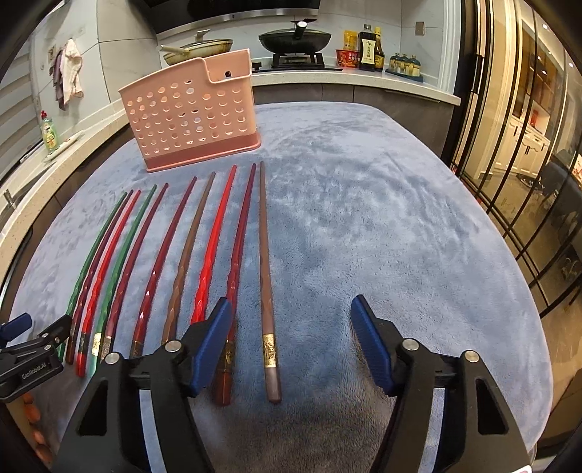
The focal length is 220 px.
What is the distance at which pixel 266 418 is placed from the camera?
0.09 m

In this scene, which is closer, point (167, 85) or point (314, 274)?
point (314, 274)

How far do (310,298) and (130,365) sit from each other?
0.363 ft

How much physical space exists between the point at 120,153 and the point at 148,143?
0.26 meters

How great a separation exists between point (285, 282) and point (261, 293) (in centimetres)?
1.8

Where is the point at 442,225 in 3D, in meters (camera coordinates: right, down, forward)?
(0.142, -0.018, 0.179)

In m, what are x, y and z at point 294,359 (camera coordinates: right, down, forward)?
(0.001, 0.065, 0.116)

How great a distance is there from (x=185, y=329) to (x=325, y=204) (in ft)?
0.51

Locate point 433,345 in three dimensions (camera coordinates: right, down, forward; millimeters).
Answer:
(88, 63, 112)

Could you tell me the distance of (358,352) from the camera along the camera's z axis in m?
0.12

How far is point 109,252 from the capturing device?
0.578 ft

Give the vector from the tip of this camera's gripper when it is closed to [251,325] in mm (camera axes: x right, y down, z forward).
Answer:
(-27, 13, 3)

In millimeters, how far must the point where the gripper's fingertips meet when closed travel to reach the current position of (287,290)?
19

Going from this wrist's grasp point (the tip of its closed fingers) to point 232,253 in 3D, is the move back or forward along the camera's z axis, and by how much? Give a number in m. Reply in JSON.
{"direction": "forward", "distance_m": 0.038}

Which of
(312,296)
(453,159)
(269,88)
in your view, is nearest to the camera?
(312,296)

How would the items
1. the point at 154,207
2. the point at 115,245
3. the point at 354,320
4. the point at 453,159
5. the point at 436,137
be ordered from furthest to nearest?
the point at 453,159
the point at 436,137
the point at 154,207
the point at 115,245
the point at 354,320

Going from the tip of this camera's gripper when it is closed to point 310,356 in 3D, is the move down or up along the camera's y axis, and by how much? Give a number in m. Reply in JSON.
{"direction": "down", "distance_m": 0.027}

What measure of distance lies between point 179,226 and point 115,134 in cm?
61.3

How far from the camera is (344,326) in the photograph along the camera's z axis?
127 millimetres

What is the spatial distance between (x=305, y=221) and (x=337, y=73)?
727mm

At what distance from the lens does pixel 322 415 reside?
0.09 metres

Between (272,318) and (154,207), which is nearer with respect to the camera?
(272,318)

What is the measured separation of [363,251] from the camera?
0.537ft

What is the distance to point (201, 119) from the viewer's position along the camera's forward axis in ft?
0.80

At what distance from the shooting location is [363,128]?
0.34m

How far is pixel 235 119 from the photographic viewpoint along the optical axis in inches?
10.05

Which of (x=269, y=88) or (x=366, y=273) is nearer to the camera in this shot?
(x=366, y=273)
